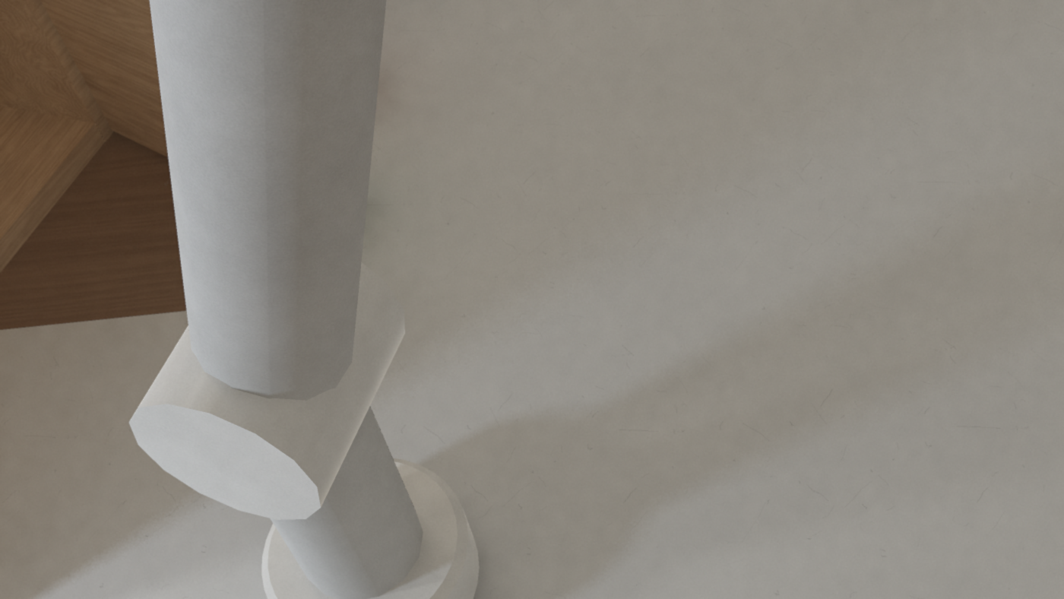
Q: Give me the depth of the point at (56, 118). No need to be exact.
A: 777 millimetres
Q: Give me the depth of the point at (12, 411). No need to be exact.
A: 653 millimetres
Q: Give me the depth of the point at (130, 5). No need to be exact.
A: 640 millimetres
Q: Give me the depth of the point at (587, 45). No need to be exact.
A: 775 millimetres
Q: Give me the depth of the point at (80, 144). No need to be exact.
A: 762 millimetres
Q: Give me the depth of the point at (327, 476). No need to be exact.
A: 412 millimetres
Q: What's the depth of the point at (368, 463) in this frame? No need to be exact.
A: 461 millimetres
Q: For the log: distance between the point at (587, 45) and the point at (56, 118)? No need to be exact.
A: 338 millimetres
